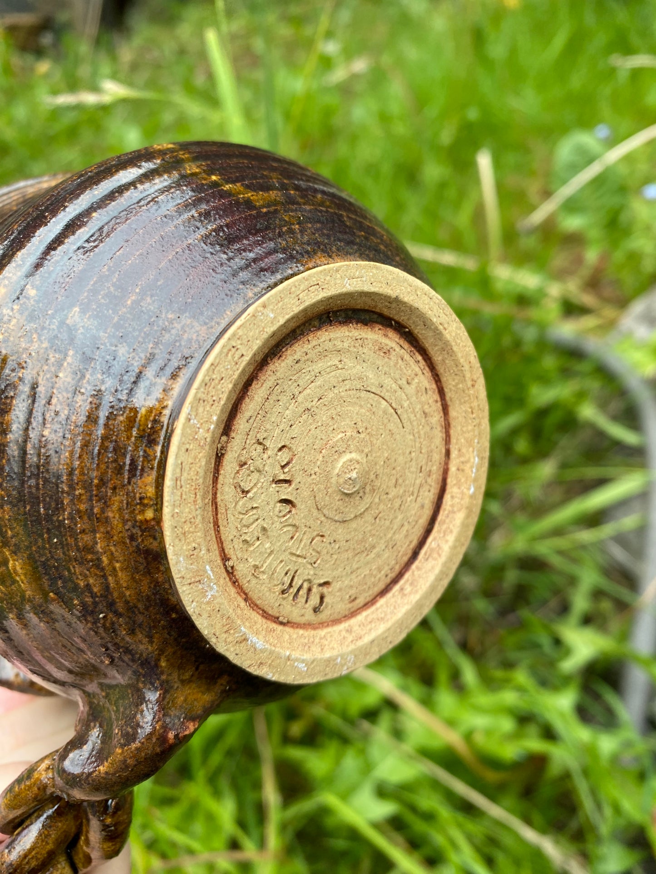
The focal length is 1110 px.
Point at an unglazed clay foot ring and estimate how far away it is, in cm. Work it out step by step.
Location: (324, 472)
Endpoints: (262, 675), (387, 269)
Apparent span = √((387 − 262)² + (675 − 269)²) = 425 px
True span ≈ 7.4 cm
Distance from the camera = focal length × true span ÷ apparent span = 1110 × 7.4 ÷ 425 = 19.3 cm
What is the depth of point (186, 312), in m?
0.176
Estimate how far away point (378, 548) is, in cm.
20.6
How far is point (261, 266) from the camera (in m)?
0.181
